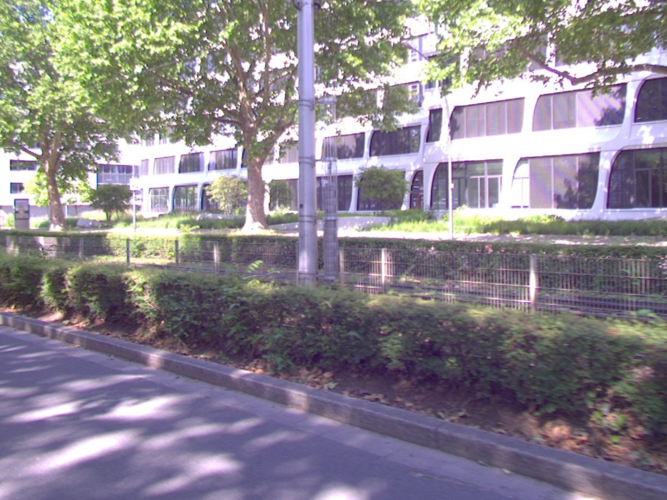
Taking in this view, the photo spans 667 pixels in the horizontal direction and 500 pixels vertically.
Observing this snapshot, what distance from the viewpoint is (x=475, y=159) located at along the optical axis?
3859 cm

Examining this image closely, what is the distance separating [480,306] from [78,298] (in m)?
5.78

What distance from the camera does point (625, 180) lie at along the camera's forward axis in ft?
130

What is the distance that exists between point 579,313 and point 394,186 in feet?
94.6

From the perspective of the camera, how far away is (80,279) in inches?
350

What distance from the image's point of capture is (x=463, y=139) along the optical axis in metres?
38.8

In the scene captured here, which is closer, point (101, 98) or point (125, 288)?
point (125, 288)

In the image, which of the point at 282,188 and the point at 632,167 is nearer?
the point at 632,167

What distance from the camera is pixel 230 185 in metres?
51.1

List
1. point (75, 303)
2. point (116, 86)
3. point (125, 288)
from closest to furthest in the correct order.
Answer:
point (125, 288), point (75, 303), point (116, 86)

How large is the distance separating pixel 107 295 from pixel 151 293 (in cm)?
104

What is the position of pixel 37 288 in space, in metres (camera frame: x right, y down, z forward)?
(-4.55, 0.56, 9.65)

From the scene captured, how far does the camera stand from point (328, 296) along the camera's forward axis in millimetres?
10465

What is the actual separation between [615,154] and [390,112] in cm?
1231

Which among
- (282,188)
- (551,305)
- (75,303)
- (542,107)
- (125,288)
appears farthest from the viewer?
(282,188)

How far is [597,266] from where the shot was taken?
1075 cm

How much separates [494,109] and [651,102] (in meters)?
9.01

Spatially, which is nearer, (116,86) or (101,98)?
(116,86)

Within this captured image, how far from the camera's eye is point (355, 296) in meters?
10.2

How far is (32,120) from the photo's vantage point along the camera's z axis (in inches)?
1850

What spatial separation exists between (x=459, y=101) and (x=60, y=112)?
2840 centimetres

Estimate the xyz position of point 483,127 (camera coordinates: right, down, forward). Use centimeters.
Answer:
(937, -742, 3791)

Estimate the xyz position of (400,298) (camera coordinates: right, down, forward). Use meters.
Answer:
(1.11, 0.78, 10.29)
